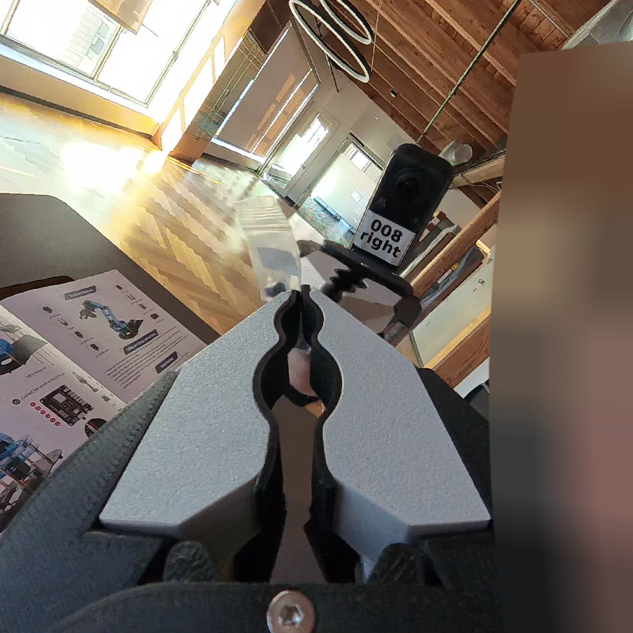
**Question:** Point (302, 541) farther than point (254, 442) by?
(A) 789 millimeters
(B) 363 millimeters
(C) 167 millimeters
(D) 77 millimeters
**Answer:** (B) 363 millimeters

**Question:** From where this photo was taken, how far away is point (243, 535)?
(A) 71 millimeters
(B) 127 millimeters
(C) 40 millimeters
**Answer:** (A) 71 millimeters

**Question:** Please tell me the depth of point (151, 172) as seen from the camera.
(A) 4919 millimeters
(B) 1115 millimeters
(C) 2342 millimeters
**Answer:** (A) 4919 millimeters

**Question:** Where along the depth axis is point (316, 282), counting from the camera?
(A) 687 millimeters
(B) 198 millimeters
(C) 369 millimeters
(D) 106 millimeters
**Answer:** (B) 198 millimeters

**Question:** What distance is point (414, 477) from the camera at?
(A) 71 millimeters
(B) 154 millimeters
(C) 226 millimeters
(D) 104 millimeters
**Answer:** (A) 71 millimeters

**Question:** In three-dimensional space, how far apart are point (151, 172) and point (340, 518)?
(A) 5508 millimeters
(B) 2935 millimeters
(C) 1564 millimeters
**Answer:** (A) 5508 millimeters

